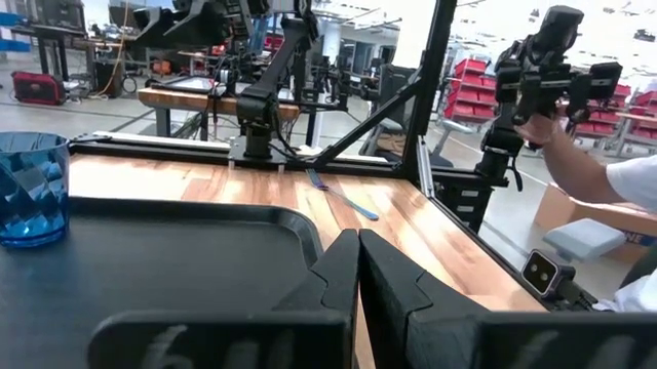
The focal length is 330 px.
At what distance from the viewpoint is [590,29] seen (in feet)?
13.54

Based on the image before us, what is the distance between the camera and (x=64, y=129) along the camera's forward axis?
3160 millimetres

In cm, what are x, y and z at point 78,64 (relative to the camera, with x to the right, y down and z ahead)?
(-351.7, -172.4, 458.7)

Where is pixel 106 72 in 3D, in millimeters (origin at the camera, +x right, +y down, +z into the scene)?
(-3122, -1605, 4579)

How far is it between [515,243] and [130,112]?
443.7 centimetres

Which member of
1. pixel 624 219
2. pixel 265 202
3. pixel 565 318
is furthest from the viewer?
pixel 624 219

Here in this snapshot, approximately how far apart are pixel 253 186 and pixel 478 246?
1.362ft

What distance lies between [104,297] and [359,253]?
0.34 metres

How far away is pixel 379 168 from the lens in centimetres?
79.9

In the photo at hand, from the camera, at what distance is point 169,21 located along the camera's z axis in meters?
0.47

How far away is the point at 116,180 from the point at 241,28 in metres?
0.35

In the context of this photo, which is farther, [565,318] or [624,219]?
[624,219]

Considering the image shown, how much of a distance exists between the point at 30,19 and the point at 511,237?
5764 millimetres

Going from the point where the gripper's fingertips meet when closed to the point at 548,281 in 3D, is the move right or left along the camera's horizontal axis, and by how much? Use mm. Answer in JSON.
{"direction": "right", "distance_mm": 263}

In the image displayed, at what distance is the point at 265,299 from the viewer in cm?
35.1

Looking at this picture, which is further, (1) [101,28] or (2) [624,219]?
(1) [101,28]

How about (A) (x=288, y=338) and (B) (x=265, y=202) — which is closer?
(A) (x=288, y=338)

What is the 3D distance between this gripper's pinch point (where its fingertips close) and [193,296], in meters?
0.29

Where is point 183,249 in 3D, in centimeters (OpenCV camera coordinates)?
(-18.5, 7.8, 41.5)

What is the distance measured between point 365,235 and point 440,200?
2.481 ft

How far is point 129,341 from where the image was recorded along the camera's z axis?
3.5 centimetres

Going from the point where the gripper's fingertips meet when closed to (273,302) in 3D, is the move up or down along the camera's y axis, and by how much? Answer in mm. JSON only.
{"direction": "down", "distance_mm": 102}

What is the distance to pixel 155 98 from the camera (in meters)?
1.54

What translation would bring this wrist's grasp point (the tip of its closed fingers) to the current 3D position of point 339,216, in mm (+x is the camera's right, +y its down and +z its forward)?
(5, 31, 456)

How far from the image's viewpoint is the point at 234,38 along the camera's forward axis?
471 mm

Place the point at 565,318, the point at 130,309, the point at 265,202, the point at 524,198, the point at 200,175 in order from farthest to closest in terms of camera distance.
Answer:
the point at 524,198 → the point at 200,175 → the point at 265,202 → the point at 130,309 → the point at 565,318

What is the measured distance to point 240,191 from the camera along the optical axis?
1.996ft
